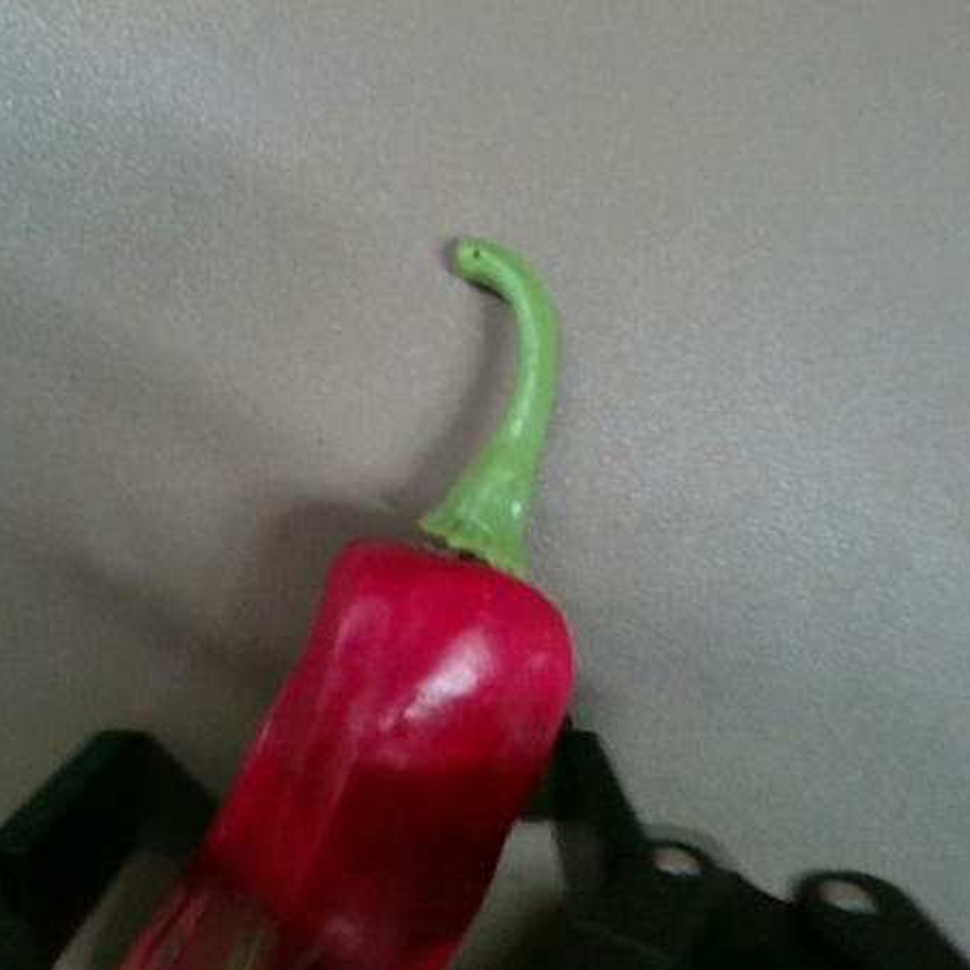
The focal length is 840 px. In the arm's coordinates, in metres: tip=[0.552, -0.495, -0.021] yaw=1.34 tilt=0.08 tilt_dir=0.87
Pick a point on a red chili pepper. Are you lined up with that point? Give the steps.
Red chili pepper: pixel (394, 766)
Spot straight below the gripper: (348, 789)
Gap right in the picture ≈ 0.006 m
Gap up in the picture ≈ 0.030 m
Picture right, in the arm's axes = (cos(yaw), sin(yaw)) = (cos(1.34), sin(1.34)) = (0.229, 0.973)
Picture up, in the arm's axes = (-sin(yaw), cos(yaw)) = (-0.973, 0.229)
Move = gap right * picture right + gap up * picture up = 0.006 * (0.229, 0.973) + 0.030 * (-0.973, 0.229) = (-0.028, 0.013) m
Target = tip + move = (0.552, -0.495) + (-0.028, 0.013) = (0.524, -0.482) m
Distance to move = sqrt((-0.028)^2 + 0.013^2) = 0.031 m
Lined up (within 0.02 m)? 0.031 >= 0.02, so no
